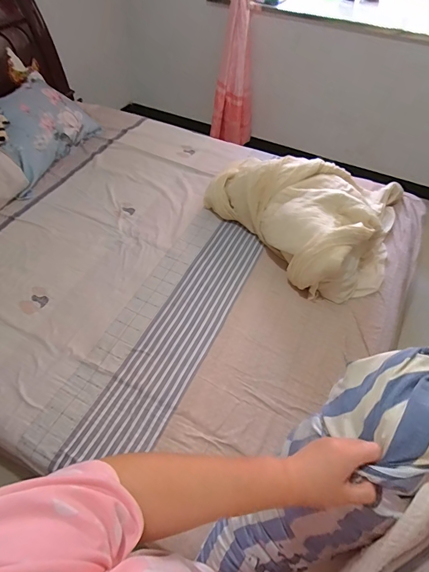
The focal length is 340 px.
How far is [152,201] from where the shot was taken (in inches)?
64.03

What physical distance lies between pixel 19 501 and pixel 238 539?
60.2cm

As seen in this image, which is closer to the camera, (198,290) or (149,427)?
(149,427)

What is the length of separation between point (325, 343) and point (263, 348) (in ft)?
0.704

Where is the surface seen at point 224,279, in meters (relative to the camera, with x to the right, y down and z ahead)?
(0.042, -0.028, 1.385)

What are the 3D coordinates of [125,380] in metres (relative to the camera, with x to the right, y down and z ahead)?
(-0.292, 0.309, 1.118)

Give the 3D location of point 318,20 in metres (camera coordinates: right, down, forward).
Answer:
(0.624, -1.587, 2.040)

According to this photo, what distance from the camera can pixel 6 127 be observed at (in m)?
1.502

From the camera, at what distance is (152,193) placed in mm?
1651

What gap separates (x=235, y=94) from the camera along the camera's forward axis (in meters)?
2.126

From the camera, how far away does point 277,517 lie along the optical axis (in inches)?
25.41

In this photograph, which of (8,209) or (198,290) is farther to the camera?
(8,209)

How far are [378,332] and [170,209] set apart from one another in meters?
1.011

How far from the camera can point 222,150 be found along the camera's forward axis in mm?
1861

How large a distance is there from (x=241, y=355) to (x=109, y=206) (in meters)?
0.964

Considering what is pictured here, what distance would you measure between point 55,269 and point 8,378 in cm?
43.1

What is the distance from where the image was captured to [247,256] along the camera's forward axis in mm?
1452

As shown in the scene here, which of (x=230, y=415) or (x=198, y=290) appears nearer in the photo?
(x=230, y=415)

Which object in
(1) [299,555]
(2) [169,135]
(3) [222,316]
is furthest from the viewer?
(2) [169,135]

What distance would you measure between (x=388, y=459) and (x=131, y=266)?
3.817ft

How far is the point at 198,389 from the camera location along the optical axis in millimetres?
1097

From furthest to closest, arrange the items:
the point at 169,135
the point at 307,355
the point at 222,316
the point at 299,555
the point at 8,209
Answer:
the point at 169,135, the point at 8,209, the point at 222,316, the point at 307,355, the point at 299,555

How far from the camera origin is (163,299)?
1311 mm
